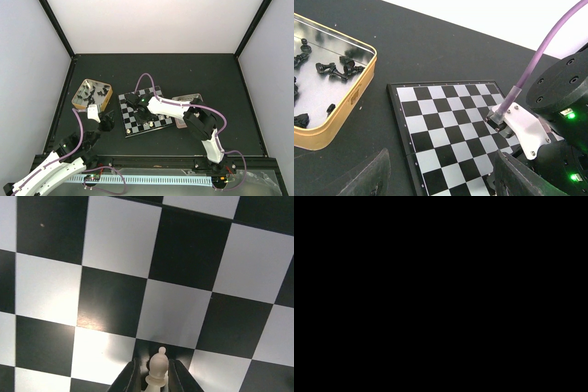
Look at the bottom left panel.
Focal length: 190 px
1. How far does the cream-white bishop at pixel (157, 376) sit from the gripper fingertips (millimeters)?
About 9 millimeters straight-line.
